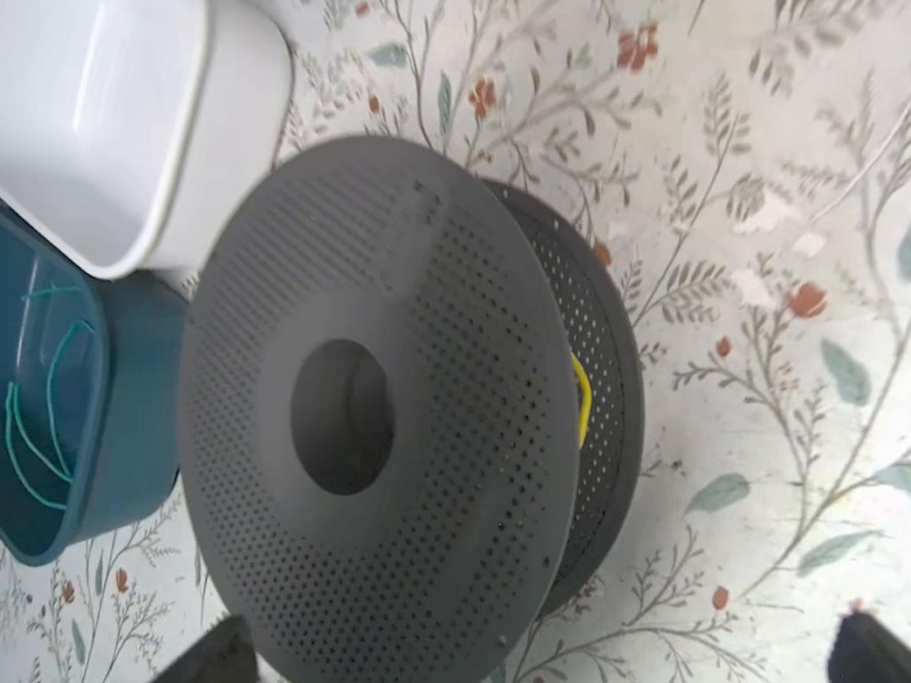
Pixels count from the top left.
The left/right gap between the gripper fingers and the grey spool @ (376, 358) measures 5.8 centimeters left.
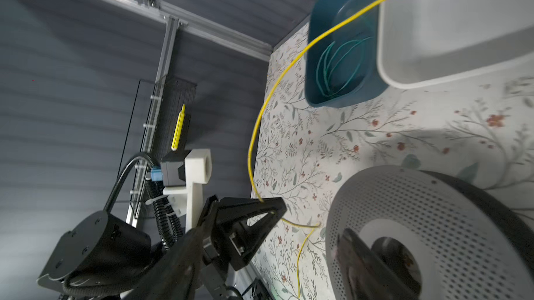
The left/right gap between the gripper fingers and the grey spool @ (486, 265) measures 16.3 centimeters right.
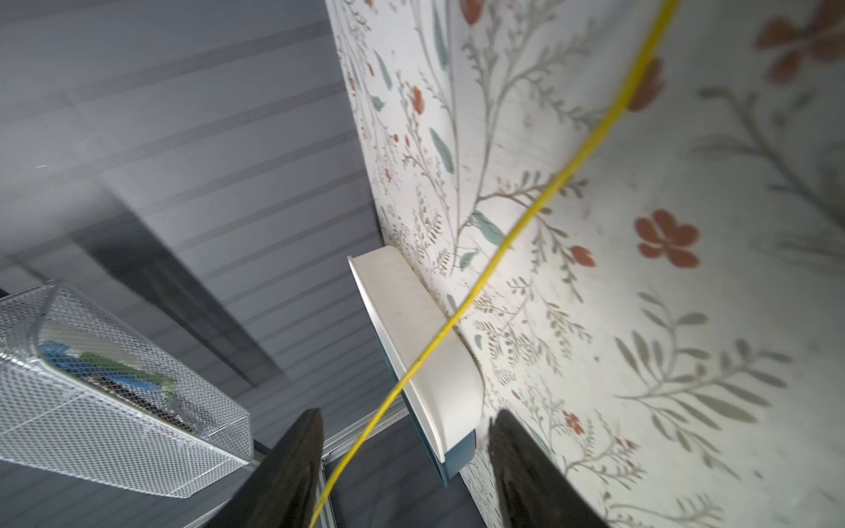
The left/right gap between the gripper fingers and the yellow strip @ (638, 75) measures 6.0 centimeters right.
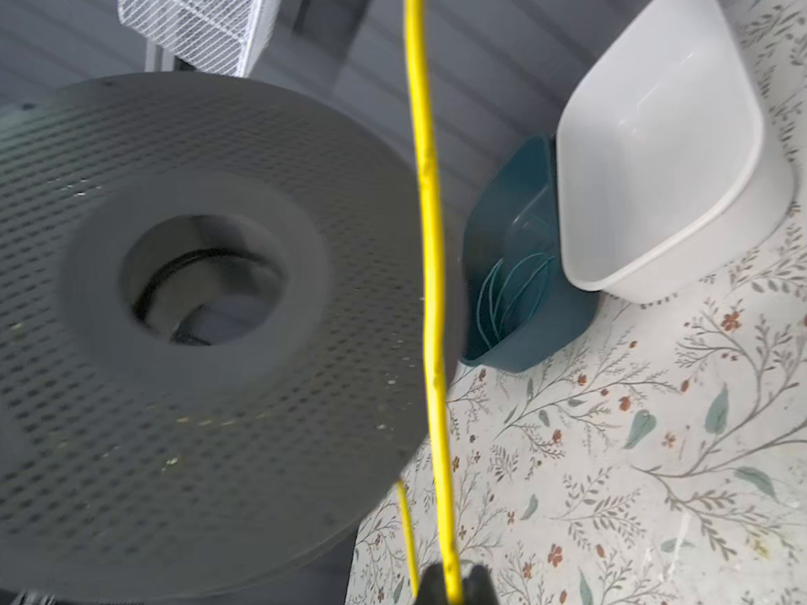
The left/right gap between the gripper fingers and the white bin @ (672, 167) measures 19.2 centimeters right.
